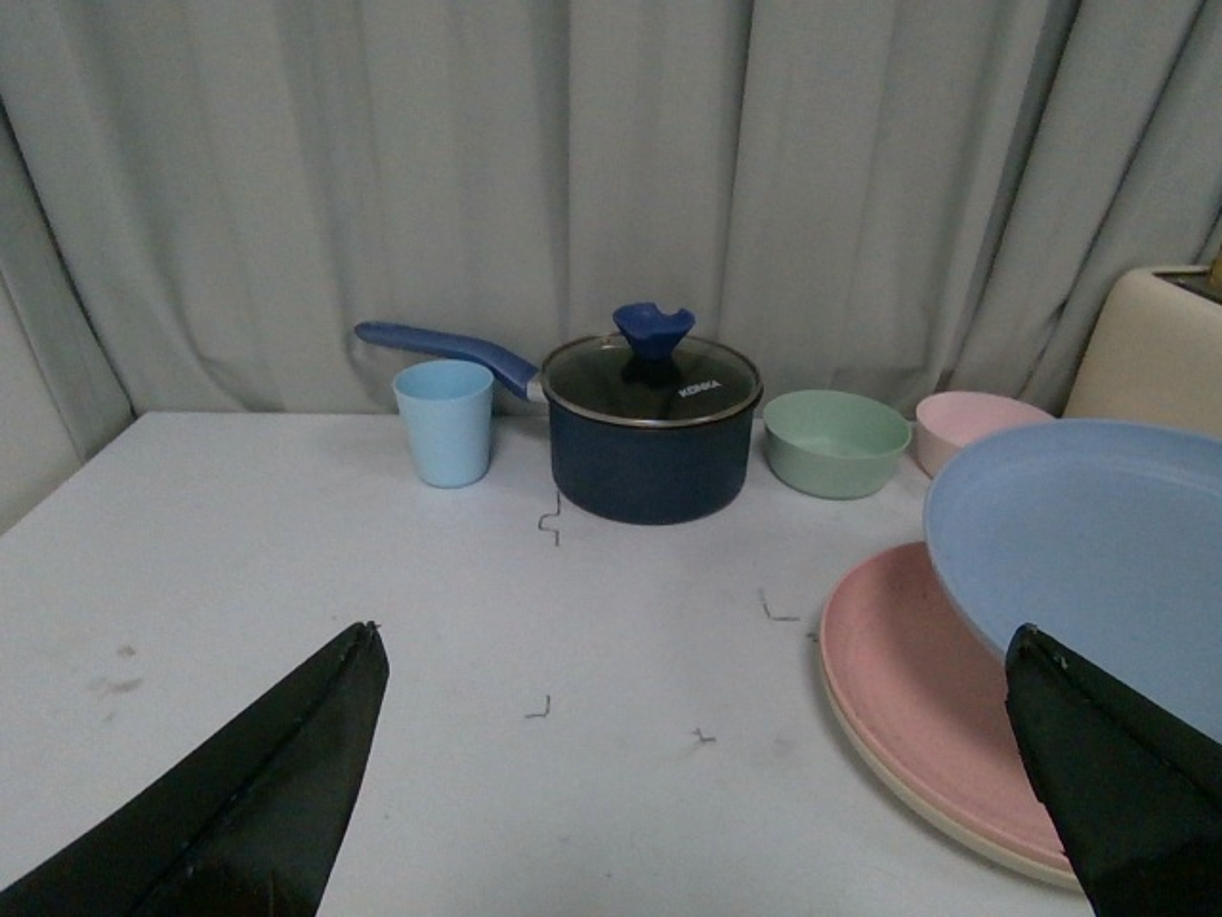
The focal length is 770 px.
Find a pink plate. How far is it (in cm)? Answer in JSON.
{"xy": [917, 698], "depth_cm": 41.6}
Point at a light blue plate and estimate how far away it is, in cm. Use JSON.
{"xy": [1098, 545], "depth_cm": 39.6}
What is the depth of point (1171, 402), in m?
0.560
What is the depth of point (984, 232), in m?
0.604
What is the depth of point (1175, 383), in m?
0.556
